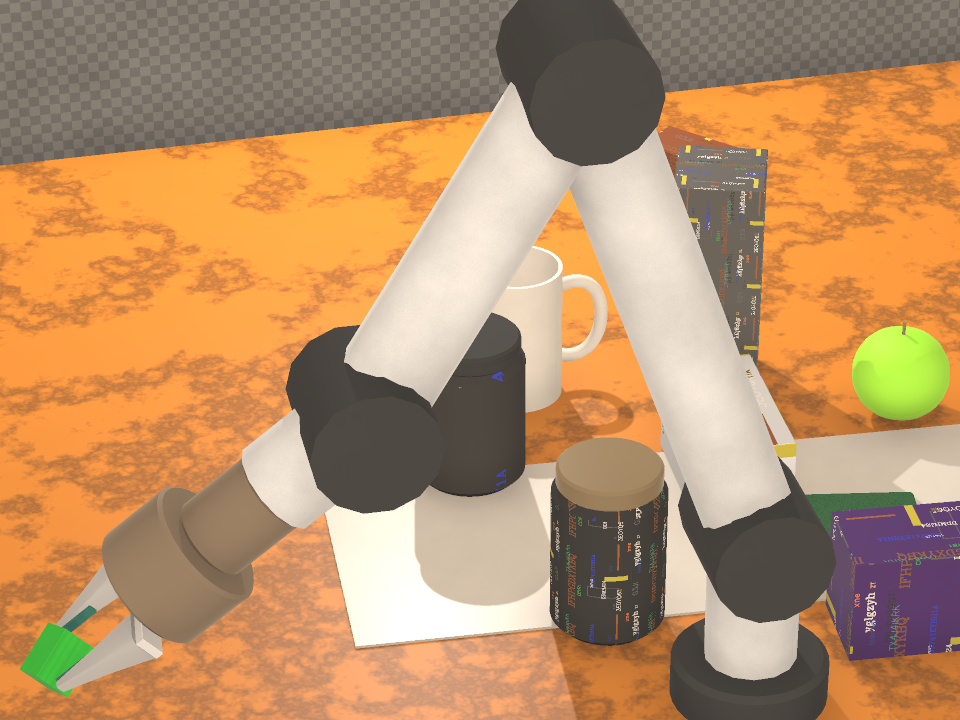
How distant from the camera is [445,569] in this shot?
211.4 centimetres

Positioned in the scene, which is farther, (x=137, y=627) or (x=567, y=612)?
(x=567, y=612)

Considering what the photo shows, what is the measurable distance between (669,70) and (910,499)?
0.748 m

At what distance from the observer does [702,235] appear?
2.185 m

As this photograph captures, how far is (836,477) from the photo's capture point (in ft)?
7.263

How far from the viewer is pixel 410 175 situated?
2.640m

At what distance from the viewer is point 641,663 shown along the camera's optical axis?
6.629 feet

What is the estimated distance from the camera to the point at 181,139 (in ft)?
8.824

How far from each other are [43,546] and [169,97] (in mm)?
636

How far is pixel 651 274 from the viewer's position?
177.8 centimetres

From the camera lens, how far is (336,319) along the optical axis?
2422 millimetres

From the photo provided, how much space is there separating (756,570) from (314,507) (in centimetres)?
29.4

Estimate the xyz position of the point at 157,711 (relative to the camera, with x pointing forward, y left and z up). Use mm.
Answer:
(1977, 209, -228)

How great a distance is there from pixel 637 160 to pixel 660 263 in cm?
7.0

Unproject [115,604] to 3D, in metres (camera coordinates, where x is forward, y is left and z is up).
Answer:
(2.082, 0.249, -0.167)

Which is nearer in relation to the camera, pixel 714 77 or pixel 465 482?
pixel 465 482

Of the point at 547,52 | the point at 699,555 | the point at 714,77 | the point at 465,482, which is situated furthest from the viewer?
the point at 714,77
